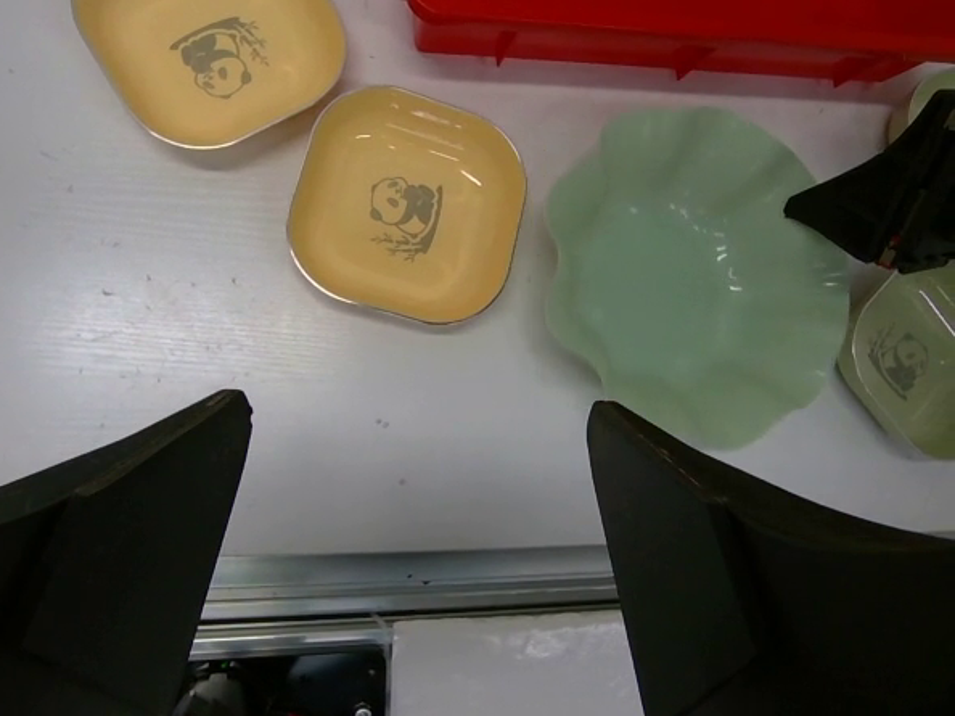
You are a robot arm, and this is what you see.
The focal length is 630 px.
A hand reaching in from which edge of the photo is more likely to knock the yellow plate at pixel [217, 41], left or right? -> left
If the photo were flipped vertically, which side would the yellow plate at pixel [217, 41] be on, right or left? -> left
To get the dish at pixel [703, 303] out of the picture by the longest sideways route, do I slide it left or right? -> left
